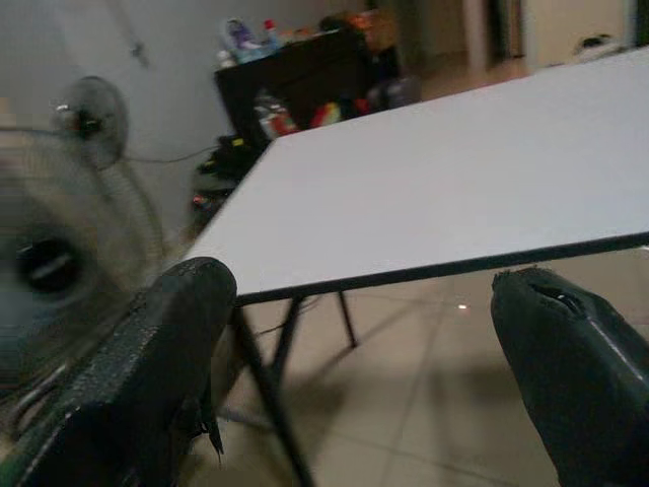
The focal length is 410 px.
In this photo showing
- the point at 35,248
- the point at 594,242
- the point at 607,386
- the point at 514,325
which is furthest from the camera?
the point at 35,248

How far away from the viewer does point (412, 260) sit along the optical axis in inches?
16.23

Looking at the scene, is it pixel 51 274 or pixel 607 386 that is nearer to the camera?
pixel 607 386

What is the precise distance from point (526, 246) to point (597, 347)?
1.119 ft

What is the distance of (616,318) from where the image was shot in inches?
2.73

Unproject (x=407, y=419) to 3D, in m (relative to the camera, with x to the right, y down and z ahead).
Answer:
(0.188, 0.404, 0.973)

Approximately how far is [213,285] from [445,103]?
87.6 centimetres

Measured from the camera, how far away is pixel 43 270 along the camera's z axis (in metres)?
0.638

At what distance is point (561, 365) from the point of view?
73 mm

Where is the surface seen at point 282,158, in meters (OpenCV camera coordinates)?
(-0.091, -0.178, 0.853)

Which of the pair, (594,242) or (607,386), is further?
(594,242)

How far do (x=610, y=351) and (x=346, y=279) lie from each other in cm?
35.8

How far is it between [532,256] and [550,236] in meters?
0.025

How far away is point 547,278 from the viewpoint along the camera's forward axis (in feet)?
0.278

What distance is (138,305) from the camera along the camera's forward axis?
0.241 ft

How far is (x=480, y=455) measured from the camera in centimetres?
85.0

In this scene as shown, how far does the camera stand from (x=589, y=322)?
0.228ft

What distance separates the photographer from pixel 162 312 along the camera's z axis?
0.071 meters

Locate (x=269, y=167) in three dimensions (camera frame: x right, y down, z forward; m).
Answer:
(-0.114, -0.154, 0.827)

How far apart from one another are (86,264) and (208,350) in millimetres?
708

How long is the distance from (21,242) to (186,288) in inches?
27.12

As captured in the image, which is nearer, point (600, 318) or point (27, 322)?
point (600, 318)

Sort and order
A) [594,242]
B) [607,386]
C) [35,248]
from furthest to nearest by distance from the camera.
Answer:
1. [35,248]
2. [594,242]
3. [607,386]
